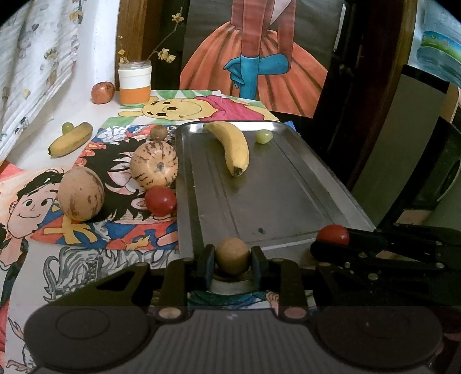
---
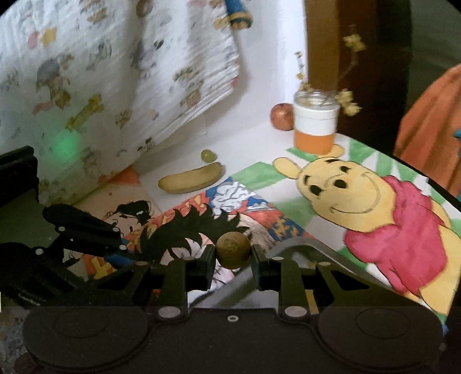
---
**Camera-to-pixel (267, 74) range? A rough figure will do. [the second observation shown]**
I'd estimate 42 cm.

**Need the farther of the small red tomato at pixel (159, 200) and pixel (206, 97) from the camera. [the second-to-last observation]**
Pixel (206, 97) is the more distant one.

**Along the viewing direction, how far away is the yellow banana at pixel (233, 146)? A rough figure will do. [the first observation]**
Roughly 26 cm from the viewpoint.

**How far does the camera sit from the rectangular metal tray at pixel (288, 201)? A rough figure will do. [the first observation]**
Looks like 24 cm.

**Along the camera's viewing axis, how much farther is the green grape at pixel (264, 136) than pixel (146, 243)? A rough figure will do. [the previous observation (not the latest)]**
The green grape at pixel (264, 136) is 15 cm farther back.

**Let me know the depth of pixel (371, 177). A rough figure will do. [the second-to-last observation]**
Looks like 72 cm.

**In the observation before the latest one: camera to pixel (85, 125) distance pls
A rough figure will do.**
Estimated at 28 cm.

